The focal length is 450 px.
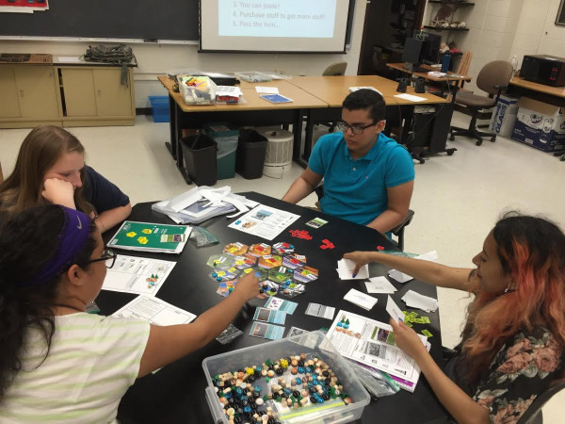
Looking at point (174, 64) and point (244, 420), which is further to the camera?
point (174, 64)

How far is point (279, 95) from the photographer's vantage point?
14.1 feet

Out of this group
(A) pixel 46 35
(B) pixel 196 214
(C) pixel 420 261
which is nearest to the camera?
(C) pixel 420 261

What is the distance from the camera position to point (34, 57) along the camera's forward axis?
488 centimetres

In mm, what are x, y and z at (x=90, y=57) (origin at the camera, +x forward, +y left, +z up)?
(5090, 2180, 1751)

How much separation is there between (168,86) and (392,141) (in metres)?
2.71

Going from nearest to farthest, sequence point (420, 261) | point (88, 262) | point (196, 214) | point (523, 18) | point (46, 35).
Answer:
point (88, 262), point (420, 261), point (196, 214), point (46, 35), point (523, 18)

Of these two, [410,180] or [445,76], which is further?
[445,76]

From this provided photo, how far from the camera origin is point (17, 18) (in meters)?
4.90

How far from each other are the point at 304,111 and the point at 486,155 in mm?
2353

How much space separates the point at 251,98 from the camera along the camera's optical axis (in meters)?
4.14

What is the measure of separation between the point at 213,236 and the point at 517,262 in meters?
1.13

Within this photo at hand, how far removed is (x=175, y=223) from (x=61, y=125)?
4.01m

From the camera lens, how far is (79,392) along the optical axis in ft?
2.99

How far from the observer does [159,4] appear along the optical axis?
531cm

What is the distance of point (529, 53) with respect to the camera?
21.5 feet

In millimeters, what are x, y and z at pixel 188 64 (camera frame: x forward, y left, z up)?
(5746, 1203, 1893)

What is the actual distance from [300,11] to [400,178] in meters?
4.34

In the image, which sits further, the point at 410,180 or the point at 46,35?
the point at 46,35

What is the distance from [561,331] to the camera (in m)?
1.05

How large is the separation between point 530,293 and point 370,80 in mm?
4521

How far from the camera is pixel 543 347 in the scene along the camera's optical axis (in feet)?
3.43

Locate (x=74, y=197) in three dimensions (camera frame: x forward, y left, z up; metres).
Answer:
(1.76, 0.82, 0.06)
